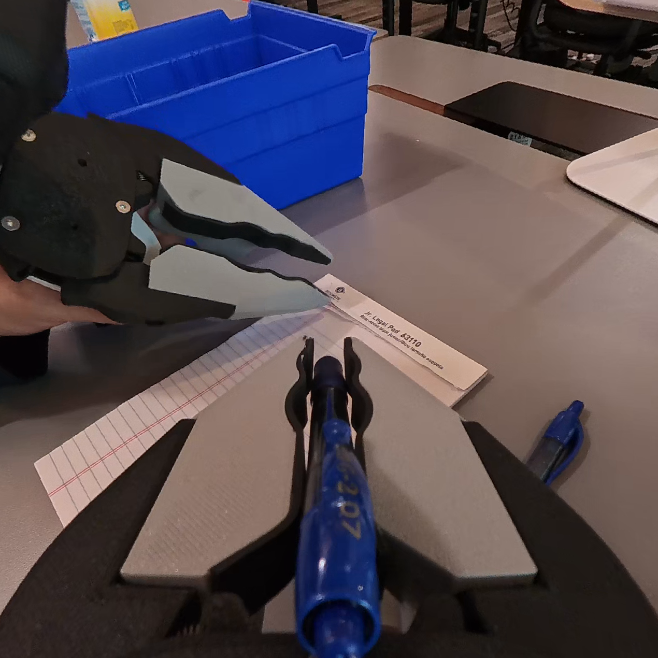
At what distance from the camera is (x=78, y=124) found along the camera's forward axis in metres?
0.193

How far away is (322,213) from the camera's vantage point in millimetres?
361

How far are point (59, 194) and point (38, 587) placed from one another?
0.168 meters

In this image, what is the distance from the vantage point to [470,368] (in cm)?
22.2

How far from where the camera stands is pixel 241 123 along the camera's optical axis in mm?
308

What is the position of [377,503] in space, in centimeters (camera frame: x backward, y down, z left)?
(-7.2, 3.2, -0.9)

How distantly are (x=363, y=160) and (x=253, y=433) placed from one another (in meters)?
0.382

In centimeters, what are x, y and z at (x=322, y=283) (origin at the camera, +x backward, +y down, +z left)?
(-29.1, -2.8, 0.5)

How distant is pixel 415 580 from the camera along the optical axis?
6.2 cm

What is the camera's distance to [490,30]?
3121 mm

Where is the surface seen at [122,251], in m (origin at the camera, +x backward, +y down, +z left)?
(-0.186, -0.031, 0.089)

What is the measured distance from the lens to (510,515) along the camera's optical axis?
0.070 metres

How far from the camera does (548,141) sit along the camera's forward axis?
40.6 centimetres

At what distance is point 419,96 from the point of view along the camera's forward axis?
523mm
